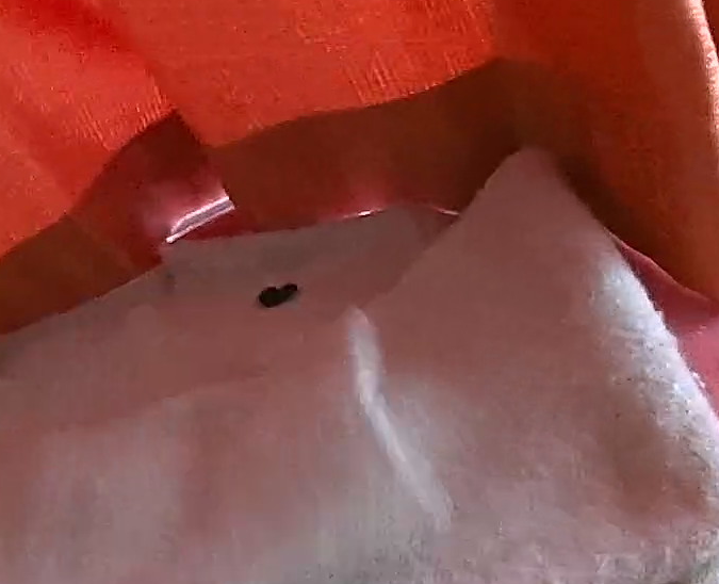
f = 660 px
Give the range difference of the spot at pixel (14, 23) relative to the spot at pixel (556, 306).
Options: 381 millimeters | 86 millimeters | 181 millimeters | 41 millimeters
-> 41 millimeters
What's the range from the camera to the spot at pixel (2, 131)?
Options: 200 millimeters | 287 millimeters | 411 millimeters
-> 287 millimeters
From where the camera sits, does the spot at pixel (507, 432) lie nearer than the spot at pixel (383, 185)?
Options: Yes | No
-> Yes
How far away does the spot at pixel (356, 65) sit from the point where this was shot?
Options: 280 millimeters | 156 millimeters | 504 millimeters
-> 280 millimeters
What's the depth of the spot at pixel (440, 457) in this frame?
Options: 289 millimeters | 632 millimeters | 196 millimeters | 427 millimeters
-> 196 millimeters
